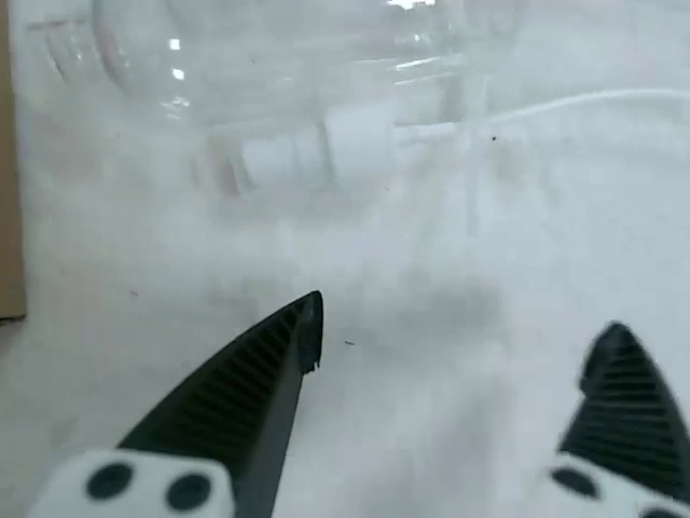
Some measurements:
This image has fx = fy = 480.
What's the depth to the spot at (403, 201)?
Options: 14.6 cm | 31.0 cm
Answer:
14.6 cm
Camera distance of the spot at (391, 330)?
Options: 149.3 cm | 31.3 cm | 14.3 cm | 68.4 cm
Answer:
14.3 cm
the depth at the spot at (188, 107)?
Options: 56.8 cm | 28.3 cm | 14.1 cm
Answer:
14.1 cm
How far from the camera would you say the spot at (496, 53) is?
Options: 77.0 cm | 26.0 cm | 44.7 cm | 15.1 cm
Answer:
15.1 cm
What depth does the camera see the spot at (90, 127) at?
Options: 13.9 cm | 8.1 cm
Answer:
13.9 cm
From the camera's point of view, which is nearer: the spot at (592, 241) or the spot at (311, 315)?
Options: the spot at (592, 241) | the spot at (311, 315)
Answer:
the spot at (311, 315)
